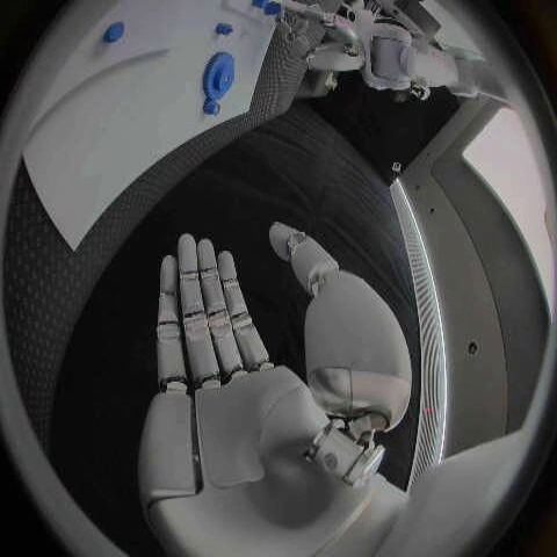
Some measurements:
Q: What is the depth value of pixel 245,149? In metres, please.
A: Around 0.613 metres.
Q: Which one is less deep in the scene, pixel 289,117 or pixel 190,124?
A: Pixel 190,124 is closer.
Q: Pixel 310,204 closer than pixel 253,113? Write 1 for yes and 0 for no.
A: 0
Q: i need the depth for pixel 296,143
In metres, please.
A: 0.777 metres.
